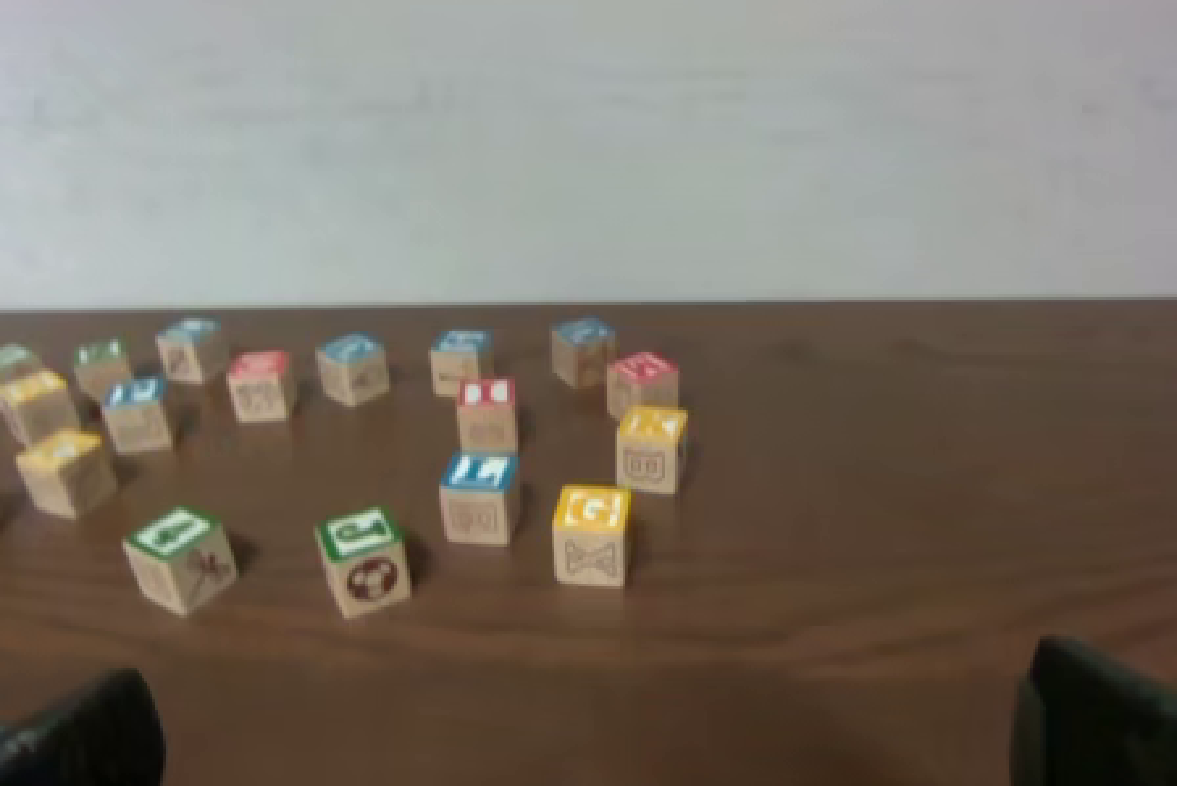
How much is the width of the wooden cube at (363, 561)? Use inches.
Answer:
1.2 in
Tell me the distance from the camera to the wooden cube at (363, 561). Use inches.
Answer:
13.4 in, roughly.
